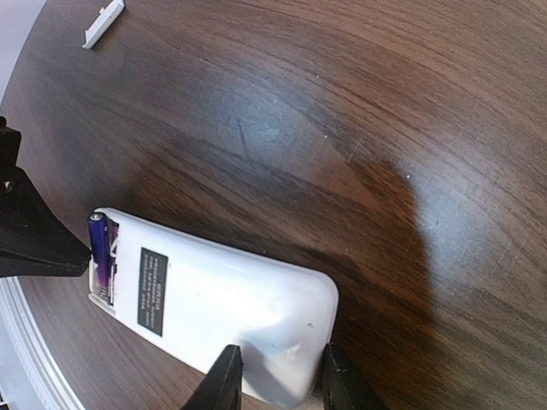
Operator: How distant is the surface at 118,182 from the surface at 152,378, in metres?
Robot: 0.116 m.
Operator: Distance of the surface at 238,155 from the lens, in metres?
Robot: 0.119 m.
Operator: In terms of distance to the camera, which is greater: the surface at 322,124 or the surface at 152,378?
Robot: The surface at 152,378.
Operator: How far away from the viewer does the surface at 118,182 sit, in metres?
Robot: 0.151 m.
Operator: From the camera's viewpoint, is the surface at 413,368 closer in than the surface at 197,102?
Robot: Yes.
